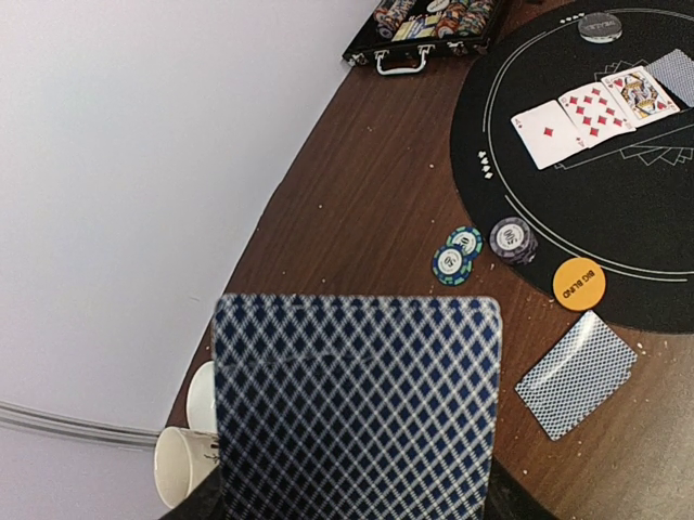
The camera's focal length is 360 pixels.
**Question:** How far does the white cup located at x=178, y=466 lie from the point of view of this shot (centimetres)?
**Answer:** 34.7cm.

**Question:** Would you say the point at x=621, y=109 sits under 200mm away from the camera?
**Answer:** No.

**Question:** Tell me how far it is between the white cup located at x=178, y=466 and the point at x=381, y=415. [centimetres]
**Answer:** 40.6cm.

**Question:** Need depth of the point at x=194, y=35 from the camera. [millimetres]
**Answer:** 439mm.

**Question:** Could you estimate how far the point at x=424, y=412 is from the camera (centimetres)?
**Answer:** 6.5cm.

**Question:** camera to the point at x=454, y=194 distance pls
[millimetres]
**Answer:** 397mm.

